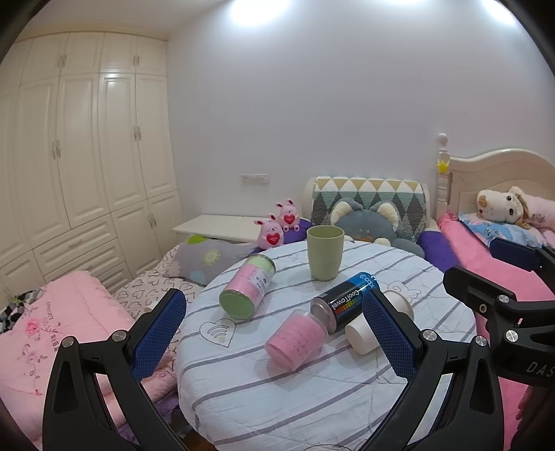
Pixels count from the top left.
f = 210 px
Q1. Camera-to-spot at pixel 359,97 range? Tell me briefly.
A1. It's roughly 1055 millimeters from the lens.

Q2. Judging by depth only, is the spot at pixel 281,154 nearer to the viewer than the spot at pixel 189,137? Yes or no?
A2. yes

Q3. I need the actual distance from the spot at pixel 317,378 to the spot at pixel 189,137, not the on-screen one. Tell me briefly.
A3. Close to 2024 millimeters.

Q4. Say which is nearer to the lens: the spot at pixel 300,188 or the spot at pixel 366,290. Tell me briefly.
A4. That would be the spot at pixel 366,290.

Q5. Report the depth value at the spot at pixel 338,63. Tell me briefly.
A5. That's 1013 millimeters.

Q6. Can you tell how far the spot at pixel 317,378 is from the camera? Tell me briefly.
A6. 226 millimeters.

